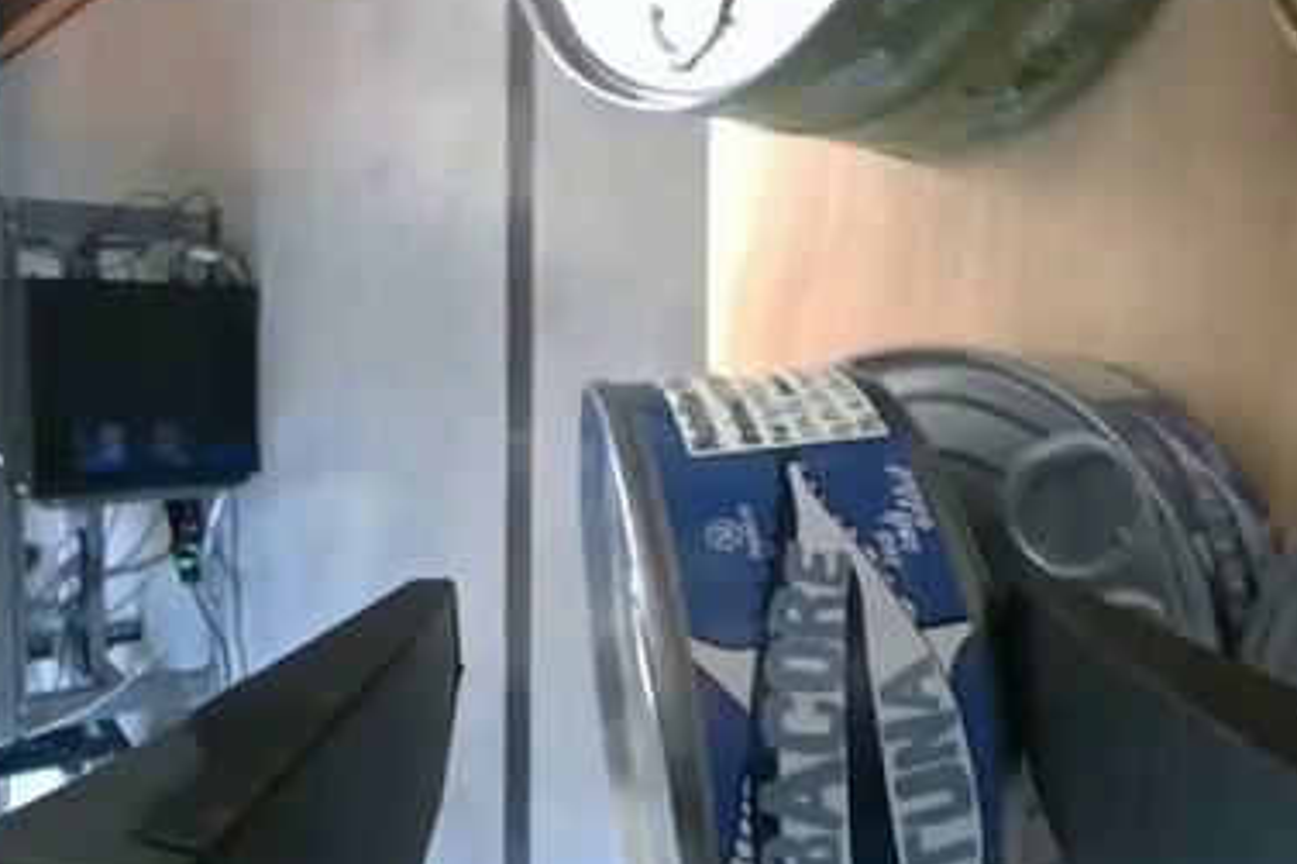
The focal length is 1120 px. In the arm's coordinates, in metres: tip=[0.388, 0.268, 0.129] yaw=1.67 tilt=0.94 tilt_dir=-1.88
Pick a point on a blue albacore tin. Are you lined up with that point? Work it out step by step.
Blue albacore tin: at (827, 714)
Spot straight below the gripper: (746, 635)
Error right in the picture ≈ 0.012 m
Error up in the picture ≈ -0.005 m
Picture right, in the arm's axes = (cos(yaw), sin(yaw)) = (cos(1.67), sin(1.67)) = (-0.099, 0.995)
Picture up, in the arm's axes = (-sin(yaw), cos(yaw)) = (-0.995, -0.099)
Move = error right * picture right + error up * picture up = 0.012 * (-0.099, 0.995) + (-0.005) * (-0.995, -0.099) = (0.004, 0.012) m
Target = tip + move = (0.388, 0.268) + (0.004, 0.012) = (0.392, 0.280) m
Distance to move = sqrt(0.004^2 + 0.012^2) = 0.013 m
Lined up (within 0.02 m)? 0.013 < 0.02, so yes
